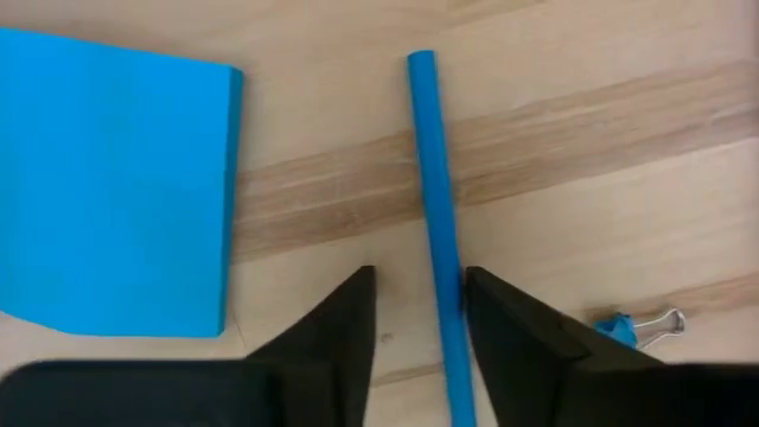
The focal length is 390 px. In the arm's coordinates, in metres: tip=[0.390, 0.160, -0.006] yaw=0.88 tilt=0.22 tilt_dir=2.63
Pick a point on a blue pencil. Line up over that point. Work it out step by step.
Blue pencil: pixel (438, 214)
Spot straight below the gripper: (418, 280)
Gap right in the image: about 0.005 m
Gap up in the image: about 0.019 m
Image right, in the arm's axes = (cos(yaw), sin(yaw)) = (cos(0.88), sin(0.88)) = (0.637, 0.771)
Image up, in the arm's axes = (-sin(yaw), cos(yaw)) = (-0.771, 0.637)
Move = gap right * image right + gap up * image up = 0.005 * (0.637, 0.771) + 0.019 * (-0.771, 0.637) = (-0.011, 0.016) m
Goal = tip + move = (0.390, 0.160) + (-0.011, 0.016) = (0.379, 0.176) m
Length of the move = sqrt((-0.011)^2 + 0.016^2) = 0.019 m
Lined up already (within 0.02 m)? 0.019 < 0.02, so yes
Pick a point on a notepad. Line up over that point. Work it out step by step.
Notepad: pixel (113, 178)
Spot straight below the gripper: (418, 280)
Gap right in the image: about -0.080 m
Gap up in the image: about 0.029 m
Image right, in the arm's axes = (cos(yaw), sin(yaw)) = (cos(0.88), sin(0.88)) = (0.637, 0.771)
Image up, in the arm's axes = (-sin(yaw), cos(yaw)) = (-0.771, 0.637)
Move = gap right * image right + gap up * image up = -0.080 * (0.637, 0.771) + 0.029 * (-0.771, 0.637) = (-0.073, -0.043) m
Goal = tip + move = (0.390, 0.160) + (-0.073, -0.043) = (0.317, 0.117) m
Length of the move = sqrt((-0.073)^2 + (-0.043)^2) = 0.085 m
Lined up already (within 0.02 m)? 0.085 >= 0.02, so no
